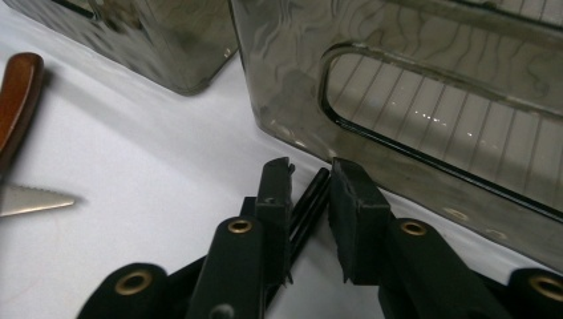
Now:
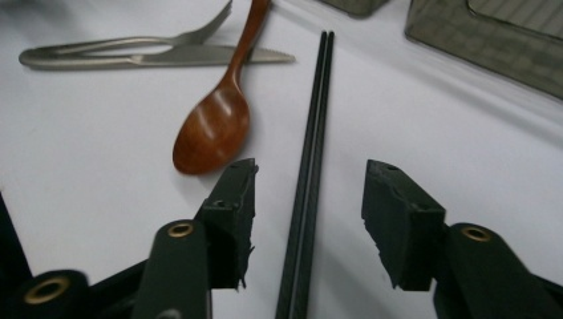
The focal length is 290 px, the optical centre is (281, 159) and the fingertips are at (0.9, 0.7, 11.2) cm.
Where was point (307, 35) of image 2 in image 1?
[108, 139]
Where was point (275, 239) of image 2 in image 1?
out of view
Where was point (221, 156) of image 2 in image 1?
out of view
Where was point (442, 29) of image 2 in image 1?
[303, 129]
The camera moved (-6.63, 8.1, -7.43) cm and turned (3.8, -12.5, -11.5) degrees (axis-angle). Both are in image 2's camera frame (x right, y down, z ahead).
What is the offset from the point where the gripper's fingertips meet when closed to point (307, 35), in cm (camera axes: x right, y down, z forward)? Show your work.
In image 1: (108, 139)
Lens distortion: small
With the camera's turn undone = (108, 139) rotated by (-3.8, 12.5, 11.5) degrees = (190, 134)
Disparity in x = 190 - 307 = -117 px
Pixels from centre = 190 - 281 = -91 px
Depth = (focal length * move right - pixels from centre * move ahead) / disparity = (290 * (-6.63) - (-91) * (-7.43)) / (-117) = (-1922.7 - 676.13) / (-117) = -2598.83 / (-117) = 22.2 cm
Right of the camera = (x - centre x) * depth / focal length = (307 - 281) * 22.2 / 290 = 2.0 cm
Down from the camera = (y - centre y) * depth / focal length = (35 - 159) * 22.2 / 290 = -9.5 cm
From the fingertips = (right, down, depth) - fingertips = (2.0, -9.5, 22.2) - (0.9, 0.7, 11.2) = (1.1, -10.2, 11.0) cm
Between the fingers? no
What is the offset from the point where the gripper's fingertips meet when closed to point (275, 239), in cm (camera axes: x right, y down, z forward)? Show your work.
In image 1: out of view, so can't triangulate
Depth ~ 13.9 cm
Right of the camera = (x - centre x) * depth / focal length = (275 - 281) * 13.9 / 290 = -0.3 cm
Down from the camera = (y - centre y) * depth / focal length = (239 - 159) * 13.9 / 290 = 3.8 cm
From the fingertips = (right, down, depth) - fingertips = (-0.3, 3.8, 13.9) - (0.9, 0.7, 11.2) = (-1.2, 3.1, 2.7) cm
Between the fingers? no
